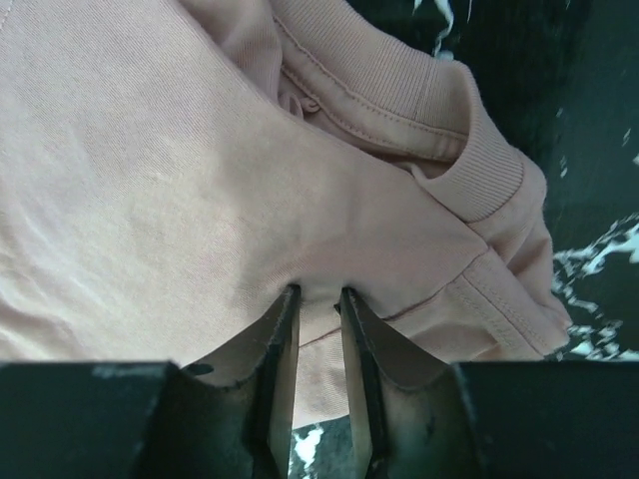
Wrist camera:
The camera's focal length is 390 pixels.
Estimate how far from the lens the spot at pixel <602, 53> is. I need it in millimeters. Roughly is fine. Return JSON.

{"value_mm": 109}

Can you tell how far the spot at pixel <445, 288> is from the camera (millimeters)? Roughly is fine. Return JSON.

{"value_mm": 129}

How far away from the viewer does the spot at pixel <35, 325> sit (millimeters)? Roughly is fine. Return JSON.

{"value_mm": 170}

